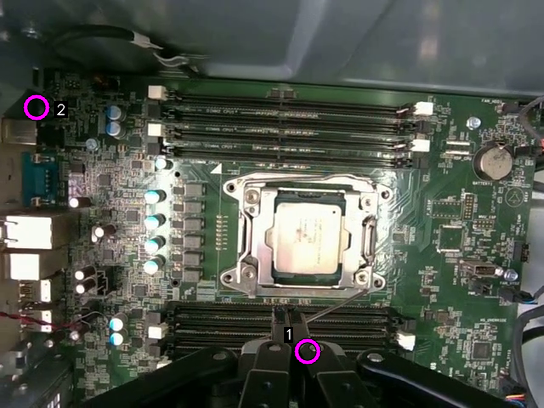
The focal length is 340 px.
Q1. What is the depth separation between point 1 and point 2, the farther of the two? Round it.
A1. Relative to the camera, point 2 is deeper than point 1 by 8 cm.

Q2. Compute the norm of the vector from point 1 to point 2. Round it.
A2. A string stretched from point 1 to point 2 would measure 20 cm.

